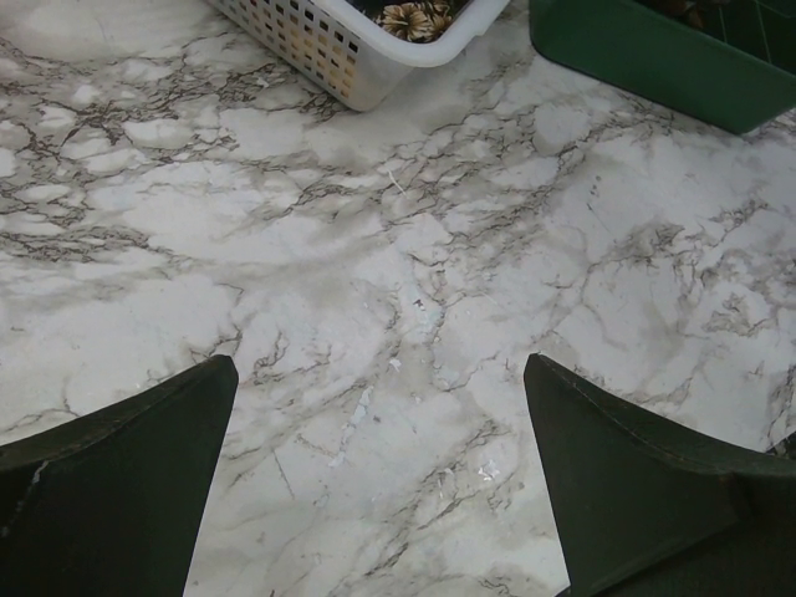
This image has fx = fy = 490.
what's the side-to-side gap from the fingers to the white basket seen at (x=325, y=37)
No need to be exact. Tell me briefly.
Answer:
About 40 mm left, I think.
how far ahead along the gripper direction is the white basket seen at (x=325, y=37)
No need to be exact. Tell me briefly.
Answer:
Roughly 236 mm.
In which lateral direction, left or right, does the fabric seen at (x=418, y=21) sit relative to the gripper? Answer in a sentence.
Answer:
I'm going with right.
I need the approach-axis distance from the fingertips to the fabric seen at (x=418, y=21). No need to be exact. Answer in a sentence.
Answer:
It's 225 mm.
